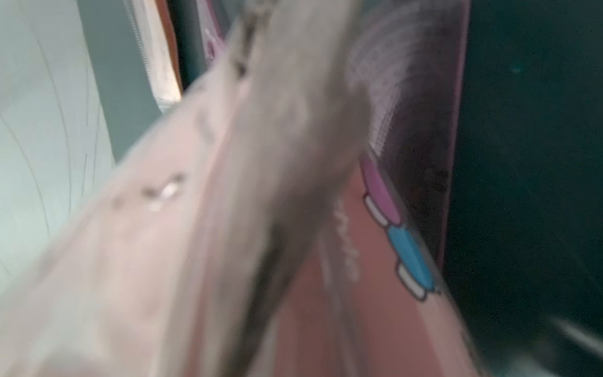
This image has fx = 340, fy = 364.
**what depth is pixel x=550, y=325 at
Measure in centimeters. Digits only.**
8.0

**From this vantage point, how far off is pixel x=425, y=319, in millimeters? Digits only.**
62

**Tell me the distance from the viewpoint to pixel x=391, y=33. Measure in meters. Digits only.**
0.098

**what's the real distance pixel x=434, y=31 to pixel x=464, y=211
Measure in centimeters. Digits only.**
4.9

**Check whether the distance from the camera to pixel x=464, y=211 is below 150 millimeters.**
yes

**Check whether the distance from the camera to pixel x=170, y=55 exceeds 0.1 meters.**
yes

